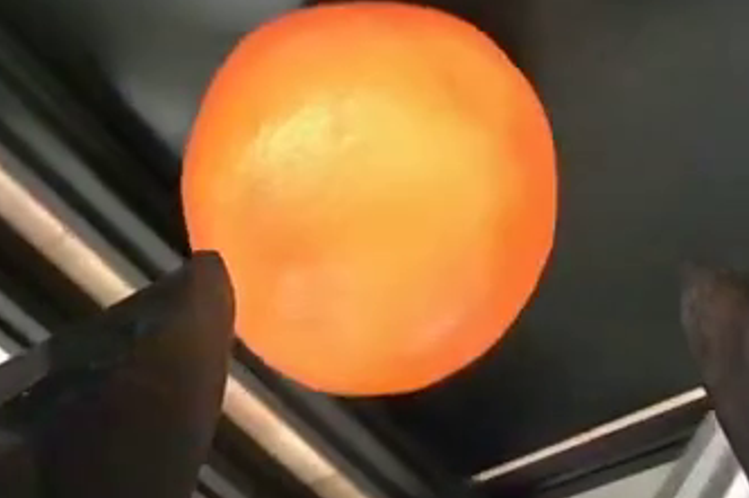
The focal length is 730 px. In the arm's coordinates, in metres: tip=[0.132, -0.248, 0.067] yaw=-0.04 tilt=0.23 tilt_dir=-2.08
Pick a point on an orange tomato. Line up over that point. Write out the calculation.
Orange tomato: pixel (373, 197)
Where the gripper would land: (466, 235)
Gap right in the image ≈ -0.015 m
Gap up in the image ≈ 0.007 m
Image right, in the arm's axes = (cos(yaw), sin(yaw)) = (cos(-0.04), sin(-0.04)) = (0.999, -0.040)
Image up, in the arm's axes = (-sin(yaw), cos(yaw)) = (0.040, 0.999)
Move = gap right × image right + gap up × image up = -0.015 × (0.999, -0.040) + 0.007 × (0.040, 0.999) = (-0.015, 0.008) m
Goal = tip + move = (0.132, -0.248) + (-0.015, 0.008) = (0.117, -0.240) m
Length of the move = √((-0.015)² + 0.008²) = 0.017 m
Lined up before the move (within 0.02 m)? 0.017 < 0.02, so yes
